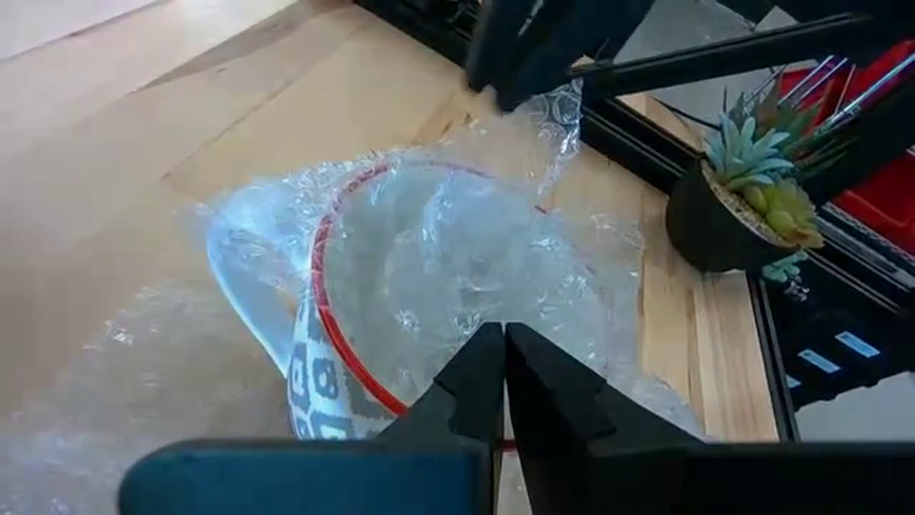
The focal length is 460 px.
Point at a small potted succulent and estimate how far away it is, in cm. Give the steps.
Location: (741, 215)
Edges: (712, 271), (817, 109)
Span in the image = √((817 − 712)² + (271 − 109)²) = 193 px
Physical span ≈ 13.9 cm
Depth = focal length × physical span / span in the image = 460 × 13.9 / 193 = 33.1 cm
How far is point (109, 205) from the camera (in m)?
0.199
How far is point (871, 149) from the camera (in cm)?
35.0
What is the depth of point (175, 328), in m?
0.183
